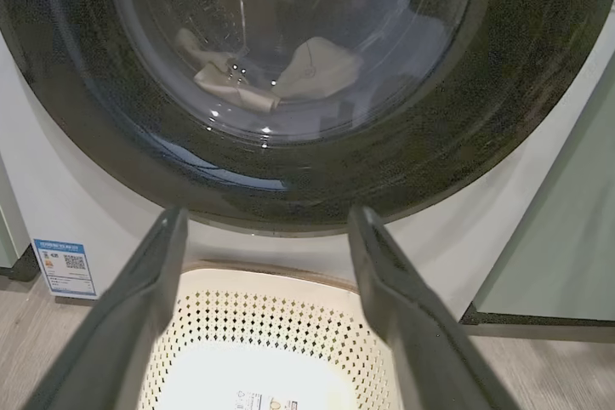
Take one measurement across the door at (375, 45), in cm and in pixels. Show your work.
Actual size ≈ 46.2 cm
Edge pixels: (8, 45), (593, 45)
Apparent size = 593 - 8 = 585 px
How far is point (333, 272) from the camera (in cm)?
52.8
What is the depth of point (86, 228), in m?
0.512
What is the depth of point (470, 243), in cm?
49.1
